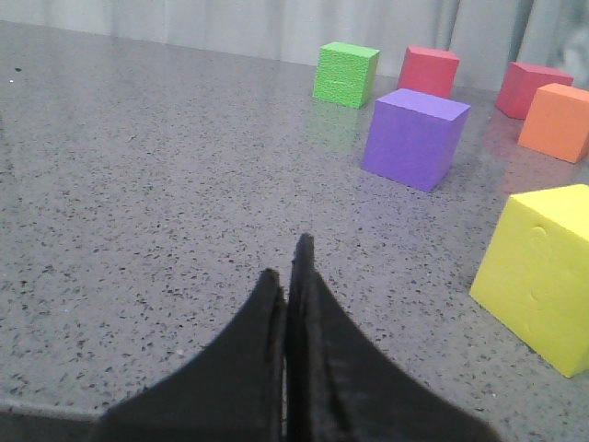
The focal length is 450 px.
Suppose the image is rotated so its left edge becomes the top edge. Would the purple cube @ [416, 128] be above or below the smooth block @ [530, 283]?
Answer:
Above.
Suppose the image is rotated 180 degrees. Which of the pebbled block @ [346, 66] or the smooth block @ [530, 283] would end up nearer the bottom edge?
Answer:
The pebbled block.
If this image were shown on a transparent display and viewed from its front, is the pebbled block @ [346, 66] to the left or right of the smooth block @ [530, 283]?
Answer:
Left.
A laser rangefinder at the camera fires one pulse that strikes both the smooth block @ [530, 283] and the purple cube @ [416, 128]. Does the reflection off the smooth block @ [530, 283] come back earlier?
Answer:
Yes.
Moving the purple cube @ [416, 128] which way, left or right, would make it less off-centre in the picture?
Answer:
Left.
